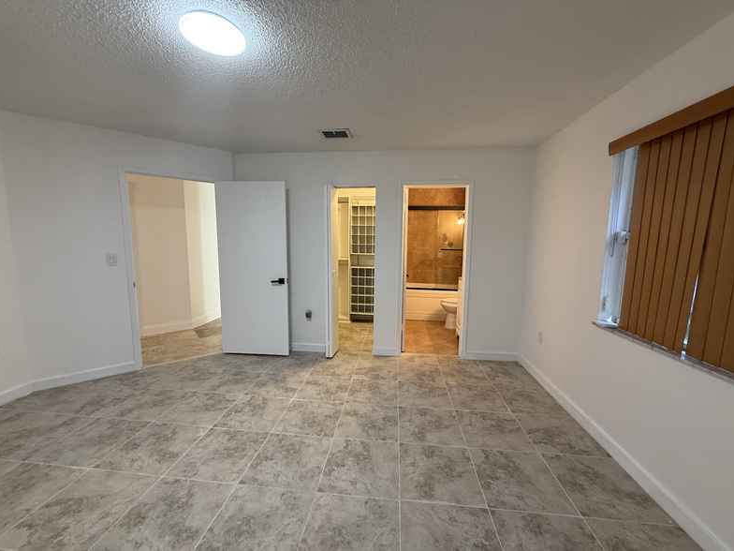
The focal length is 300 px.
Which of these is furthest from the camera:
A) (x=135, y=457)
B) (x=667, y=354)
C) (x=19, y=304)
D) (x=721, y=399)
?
(x=19, y=304)

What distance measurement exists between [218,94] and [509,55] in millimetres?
1842

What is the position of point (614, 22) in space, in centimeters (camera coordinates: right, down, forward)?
(111, -113, 134)

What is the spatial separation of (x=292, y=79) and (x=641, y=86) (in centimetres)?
209

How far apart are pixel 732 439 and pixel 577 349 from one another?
1108mm

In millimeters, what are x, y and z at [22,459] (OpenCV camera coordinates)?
(-2122, 1135, 1841)

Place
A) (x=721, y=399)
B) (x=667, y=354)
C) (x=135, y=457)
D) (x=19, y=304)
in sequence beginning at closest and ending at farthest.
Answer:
1. (x=721, y=399)
2. (x=667, y=354)
3. (x=135, y=457)
4. (x=19, y=304)

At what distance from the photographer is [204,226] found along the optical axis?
4.94m

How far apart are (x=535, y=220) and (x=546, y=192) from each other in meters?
0.32

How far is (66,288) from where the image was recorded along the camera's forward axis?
2.74 m

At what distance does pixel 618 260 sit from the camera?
6.75 ft

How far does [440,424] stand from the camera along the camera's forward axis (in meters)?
2.24

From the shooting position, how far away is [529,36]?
4.70 ft

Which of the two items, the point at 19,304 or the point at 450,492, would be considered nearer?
the point at 450,492

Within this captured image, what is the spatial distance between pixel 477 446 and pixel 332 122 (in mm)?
2706

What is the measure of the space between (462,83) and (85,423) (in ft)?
11.7

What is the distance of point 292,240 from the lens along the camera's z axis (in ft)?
11.8

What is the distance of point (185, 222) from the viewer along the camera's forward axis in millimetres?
4433

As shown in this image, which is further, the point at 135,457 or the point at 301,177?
the point at 301,177

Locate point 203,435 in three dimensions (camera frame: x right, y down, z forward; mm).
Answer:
(-1143, 1117, 2090)

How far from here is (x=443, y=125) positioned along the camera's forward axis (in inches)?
101

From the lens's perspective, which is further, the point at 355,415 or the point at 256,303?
the point at 256,303

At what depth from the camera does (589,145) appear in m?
2.26
